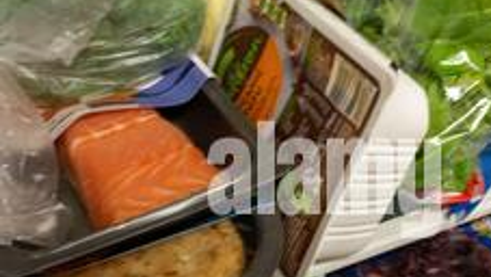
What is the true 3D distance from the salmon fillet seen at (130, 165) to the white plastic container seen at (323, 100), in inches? 4.9in
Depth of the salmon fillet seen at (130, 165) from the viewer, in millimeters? 493mm
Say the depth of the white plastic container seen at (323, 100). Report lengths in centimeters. 54.4cm
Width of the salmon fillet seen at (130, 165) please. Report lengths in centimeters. 6.1cm
